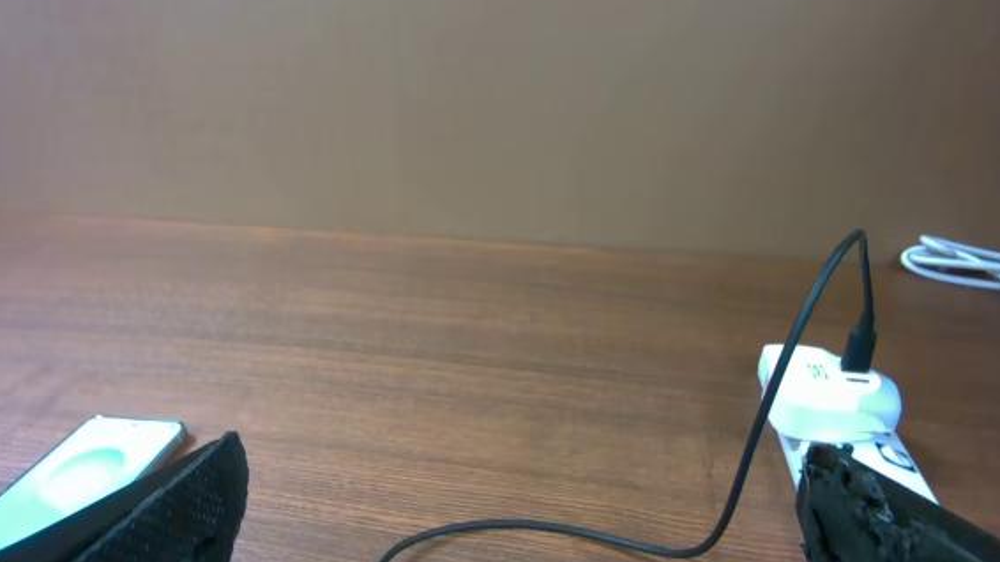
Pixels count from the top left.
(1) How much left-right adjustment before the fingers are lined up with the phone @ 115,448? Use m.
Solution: About 0.248 m to the left.
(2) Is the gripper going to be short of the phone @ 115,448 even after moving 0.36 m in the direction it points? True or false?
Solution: false
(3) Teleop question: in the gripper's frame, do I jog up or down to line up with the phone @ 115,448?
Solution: Move down.
